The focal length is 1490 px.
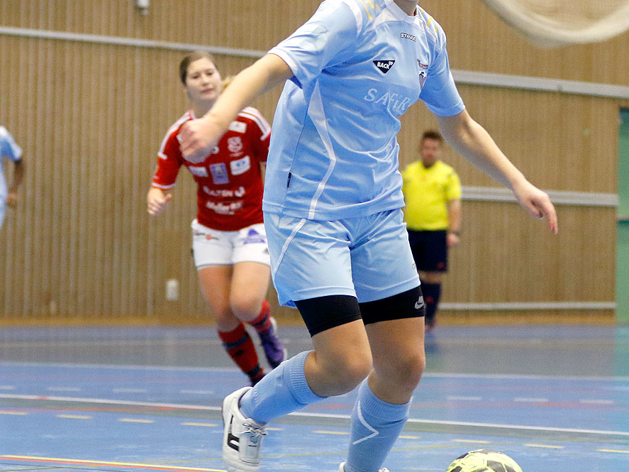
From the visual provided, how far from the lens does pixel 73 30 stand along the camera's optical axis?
656 inches

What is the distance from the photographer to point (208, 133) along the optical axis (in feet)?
11.6

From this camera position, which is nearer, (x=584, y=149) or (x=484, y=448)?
(x=484, y=448)

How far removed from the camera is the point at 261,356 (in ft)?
39.6

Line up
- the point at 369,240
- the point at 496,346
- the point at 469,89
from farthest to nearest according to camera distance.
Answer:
1. the point at 469,89
2. the point at 496,346
3. the point at 369,240

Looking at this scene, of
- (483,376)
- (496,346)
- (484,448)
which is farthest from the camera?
(496,346)

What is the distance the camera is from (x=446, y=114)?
15.4 feet

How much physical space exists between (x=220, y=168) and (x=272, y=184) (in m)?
3.61

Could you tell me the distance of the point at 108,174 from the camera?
1710 centimetres

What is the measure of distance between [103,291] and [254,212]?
31.1ft

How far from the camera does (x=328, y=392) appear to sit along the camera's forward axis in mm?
4227

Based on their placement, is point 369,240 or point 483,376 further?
point 483,376

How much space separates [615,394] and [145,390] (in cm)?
277

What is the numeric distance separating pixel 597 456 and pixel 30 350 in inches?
290

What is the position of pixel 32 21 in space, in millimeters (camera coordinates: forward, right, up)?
(16396, -3116, 2363)

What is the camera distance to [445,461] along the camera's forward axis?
538cm

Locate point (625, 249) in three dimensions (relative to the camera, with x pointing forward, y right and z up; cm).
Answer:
(2297, 476, -20)

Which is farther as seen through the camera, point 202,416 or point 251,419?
point 202,416

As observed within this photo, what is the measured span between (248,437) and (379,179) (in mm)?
835

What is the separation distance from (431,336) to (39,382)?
8064mm

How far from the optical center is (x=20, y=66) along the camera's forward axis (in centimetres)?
1633

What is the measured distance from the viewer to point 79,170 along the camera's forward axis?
16.9m

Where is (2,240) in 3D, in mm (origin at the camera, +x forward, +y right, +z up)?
(16419, -3436, -55)
